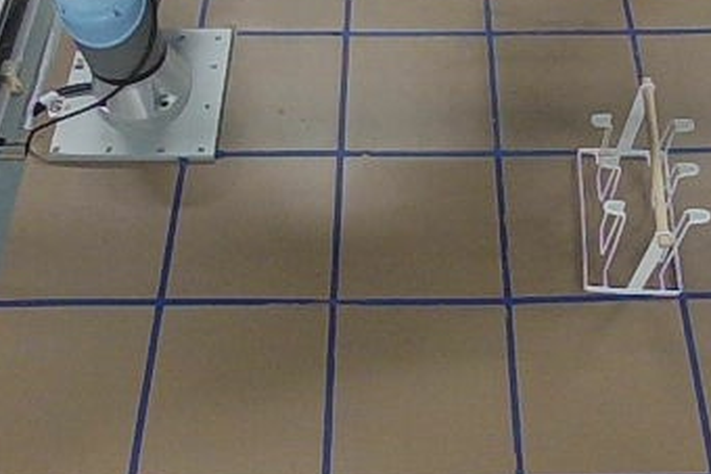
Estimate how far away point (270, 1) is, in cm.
134.0
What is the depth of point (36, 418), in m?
0.98
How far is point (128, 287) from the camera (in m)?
1.07
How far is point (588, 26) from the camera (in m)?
1.30
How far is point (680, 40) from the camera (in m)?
1.28
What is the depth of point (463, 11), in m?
1.32
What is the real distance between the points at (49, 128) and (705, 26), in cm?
107.7
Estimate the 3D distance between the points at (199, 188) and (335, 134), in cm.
22.1
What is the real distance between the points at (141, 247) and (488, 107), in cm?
56.3
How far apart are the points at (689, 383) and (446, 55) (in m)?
0.62
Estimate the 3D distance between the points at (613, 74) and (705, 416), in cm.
55.0
